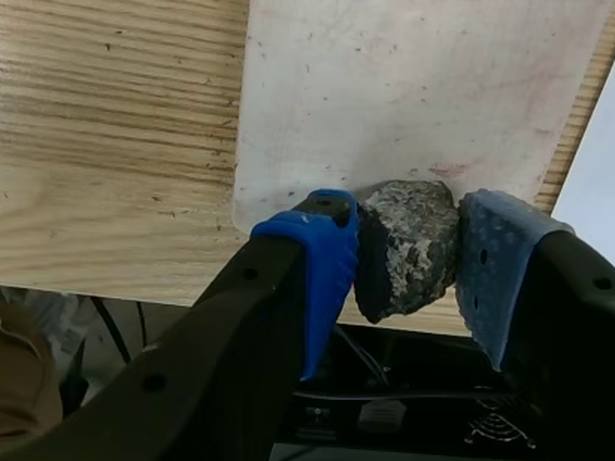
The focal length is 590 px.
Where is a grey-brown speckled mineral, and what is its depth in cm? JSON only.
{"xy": [408, 240], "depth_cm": 13.7}
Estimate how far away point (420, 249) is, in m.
0.137
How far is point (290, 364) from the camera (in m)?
0.115
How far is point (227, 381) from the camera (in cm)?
8.5
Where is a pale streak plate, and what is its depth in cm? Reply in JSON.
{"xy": [442, 5], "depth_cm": 10.7}
